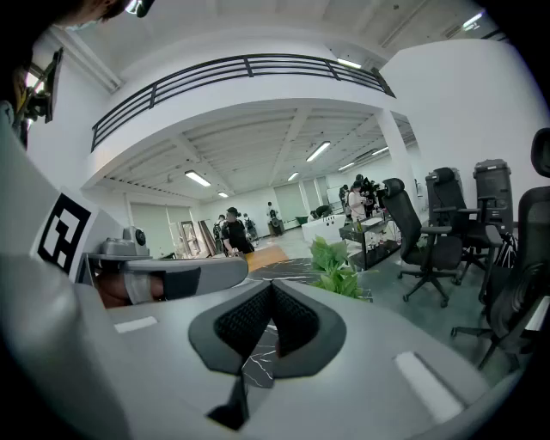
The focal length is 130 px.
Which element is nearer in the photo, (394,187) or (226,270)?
(226,270)

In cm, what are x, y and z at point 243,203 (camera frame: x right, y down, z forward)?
(-123.1, -59.1, 496.8)

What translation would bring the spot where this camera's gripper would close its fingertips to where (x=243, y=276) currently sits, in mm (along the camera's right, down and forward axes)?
(-22, 0, 6)

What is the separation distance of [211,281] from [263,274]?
2.699ft

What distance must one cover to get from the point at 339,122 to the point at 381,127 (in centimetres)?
92.1

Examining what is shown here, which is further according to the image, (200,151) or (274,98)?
(200,151)

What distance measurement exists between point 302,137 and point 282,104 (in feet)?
5.435

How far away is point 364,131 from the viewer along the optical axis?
2.477 metres

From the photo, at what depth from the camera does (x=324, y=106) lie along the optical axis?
57.10 inches

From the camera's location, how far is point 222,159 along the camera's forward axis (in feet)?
9.011

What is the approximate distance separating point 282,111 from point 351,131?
230.5cm

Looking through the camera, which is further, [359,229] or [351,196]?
[351,196]

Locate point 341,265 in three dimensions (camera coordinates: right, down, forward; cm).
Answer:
(21.2, 14.9, 37.6)

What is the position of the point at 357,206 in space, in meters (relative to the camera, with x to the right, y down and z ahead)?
(1.805, -0.255, 2.552)

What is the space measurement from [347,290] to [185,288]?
15.04 inches

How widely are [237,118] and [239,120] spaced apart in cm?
7.1

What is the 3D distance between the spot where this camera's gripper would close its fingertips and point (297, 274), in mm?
696

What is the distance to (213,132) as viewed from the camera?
5.705 feet

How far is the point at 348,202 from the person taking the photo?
8.717ft

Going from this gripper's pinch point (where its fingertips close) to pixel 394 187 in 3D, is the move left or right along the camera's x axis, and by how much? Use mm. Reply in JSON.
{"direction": "right", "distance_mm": 1162}

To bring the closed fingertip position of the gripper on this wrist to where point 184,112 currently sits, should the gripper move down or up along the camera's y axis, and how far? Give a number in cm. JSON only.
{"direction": "up", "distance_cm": 123.6}

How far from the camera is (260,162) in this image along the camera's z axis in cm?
371.7

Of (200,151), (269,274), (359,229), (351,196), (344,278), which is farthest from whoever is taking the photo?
(351,196)

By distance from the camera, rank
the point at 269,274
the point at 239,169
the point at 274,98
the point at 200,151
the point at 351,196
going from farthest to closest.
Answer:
the point at 239,169
the point at 351,196
the point at 200,151
the point at 274,98
the point at 269,274

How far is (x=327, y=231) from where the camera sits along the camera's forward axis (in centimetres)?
401.3

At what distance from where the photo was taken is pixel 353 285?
1.001 feet

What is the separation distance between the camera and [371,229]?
156.4 cm
